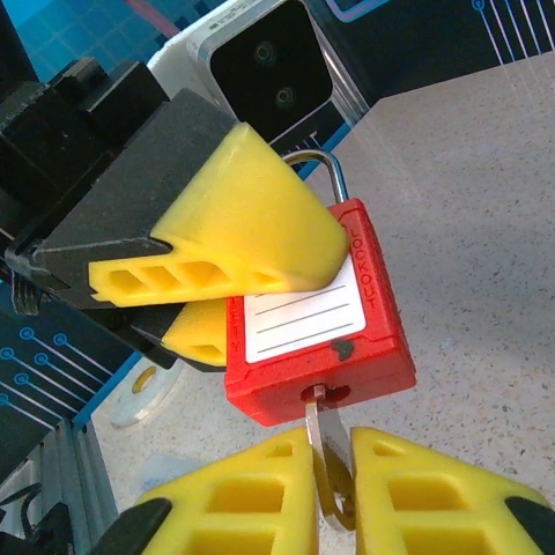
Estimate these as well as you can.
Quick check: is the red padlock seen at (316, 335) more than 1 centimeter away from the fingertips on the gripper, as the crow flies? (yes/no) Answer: Yes
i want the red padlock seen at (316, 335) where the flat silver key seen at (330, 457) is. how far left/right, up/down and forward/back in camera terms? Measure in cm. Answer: 0.3 to the right; 2.1 down; 1.2 back
